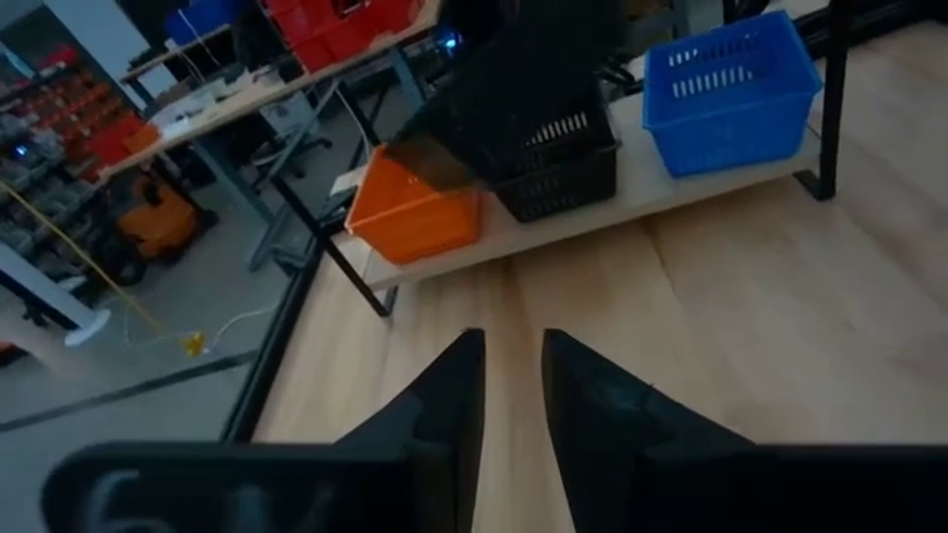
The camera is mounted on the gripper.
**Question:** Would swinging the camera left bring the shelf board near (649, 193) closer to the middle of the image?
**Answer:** No.

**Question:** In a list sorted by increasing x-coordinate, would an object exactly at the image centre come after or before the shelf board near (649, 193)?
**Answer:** Before.

